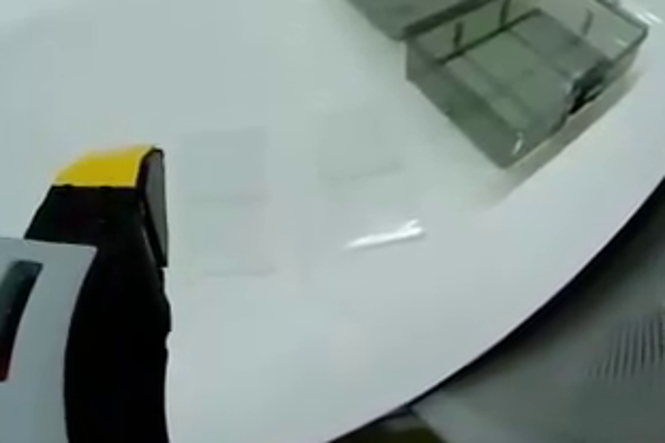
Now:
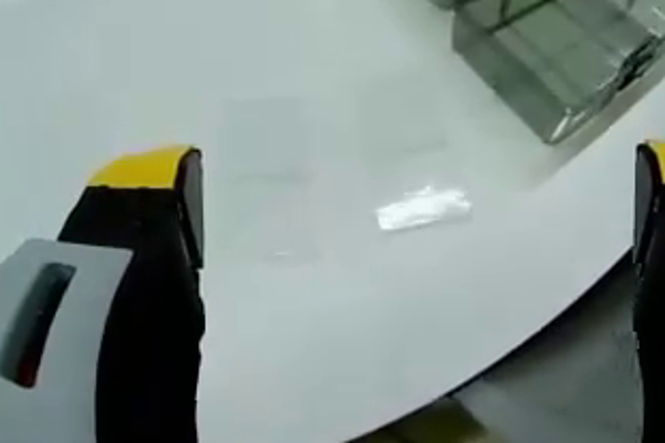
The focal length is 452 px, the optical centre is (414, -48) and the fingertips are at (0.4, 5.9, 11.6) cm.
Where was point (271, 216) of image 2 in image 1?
[233, 236]
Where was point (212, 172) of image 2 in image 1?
[174, 174]
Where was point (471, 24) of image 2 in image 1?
[423, 55]
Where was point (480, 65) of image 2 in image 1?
[433, 93]
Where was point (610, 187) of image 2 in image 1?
[563, 207]
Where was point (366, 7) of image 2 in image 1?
[325, 41]
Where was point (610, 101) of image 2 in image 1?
[563, 125]
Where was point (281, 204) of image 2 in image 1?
[242, 224]
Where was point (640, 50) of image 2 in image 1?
[589, 74]
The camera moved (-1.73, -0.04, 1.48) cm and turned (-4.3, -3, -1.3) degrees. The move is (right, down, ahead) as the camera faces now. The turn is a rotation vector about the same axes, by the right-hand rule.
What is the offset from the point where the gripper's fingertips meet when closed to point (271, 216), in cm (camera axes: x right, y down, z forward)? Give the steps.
Same point in image 1: (233, 236)
Lens distortion: too large to triangulate
Depth by eye: about 21.2 cm
Right of the camera: about -8.0 cm
Down from the camera: about 14.7 cm
Offset = (right, down, depth) - fingertips = (-8.0, 14.7, 21.2) - (0.4, 5.9, 11.6) = (-8.4, 8.8, 9.6) cm
Is that point where the fingertips would close? no
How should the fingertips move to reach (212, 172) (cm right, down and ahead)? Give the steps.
Same point in image 1: (174, 174)
Lens distortion: too large to triangulate
Depth by eye: about 23.0 cm
Right of the camera: about -12.2 cm
Down from the camera: about 13.3 cm
Offset = (right, down, depth) - fingertips = (-12.2, 13.3, 23.0) - (0.4, 5.9, 11.6) = (-12.6, 7.4, 11.4) cm
Is that point where the fingertips would close? no
